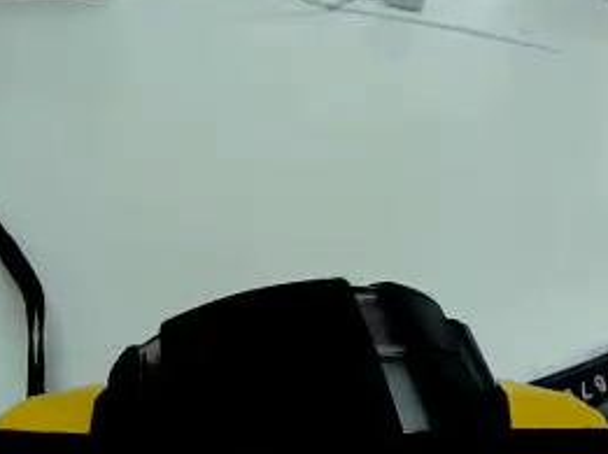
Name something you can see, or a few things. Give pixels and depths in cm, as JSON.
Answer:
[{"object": "case", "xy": [283, 359], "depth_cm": 8.4}]

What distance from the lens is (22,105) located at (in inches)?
9.96

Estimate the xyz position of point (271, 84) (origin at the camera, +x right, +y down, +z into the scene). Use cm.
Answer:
(-2.2, -9.3, 31.5)

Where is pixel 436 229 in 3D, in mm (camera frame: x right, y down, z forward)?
(68, 2, 247)

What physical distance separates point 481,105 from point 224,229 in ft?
0.780

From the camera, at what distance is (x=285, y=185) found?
250 millimetres

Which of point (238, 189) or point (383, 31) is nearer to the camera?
point (238, 189)

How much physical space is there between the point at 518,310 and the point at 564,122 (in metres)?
0.235

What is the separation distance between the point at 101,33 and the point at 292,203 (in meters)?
0.212

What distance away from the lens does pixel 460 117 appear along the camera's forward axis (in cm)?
33.5

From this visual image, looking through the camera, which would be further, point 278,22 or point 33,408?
point 278,22

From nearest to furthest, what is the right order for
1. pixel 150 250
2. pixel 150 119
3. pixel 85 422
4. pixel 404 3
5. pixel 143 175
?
pixel 85 422 → pixel 150 250 → pixel 143 175 → pixel 150 119 → pixel 404 3

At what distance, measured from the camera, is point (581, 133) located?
366 millimetres

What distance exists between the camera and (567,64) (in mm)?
498

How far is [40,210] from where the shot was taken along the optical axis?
0.673 ft

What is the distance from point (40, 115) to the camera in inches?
9.89

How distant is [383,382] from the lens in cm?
8.3

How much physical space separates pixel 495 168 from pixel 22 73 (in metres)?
0.315
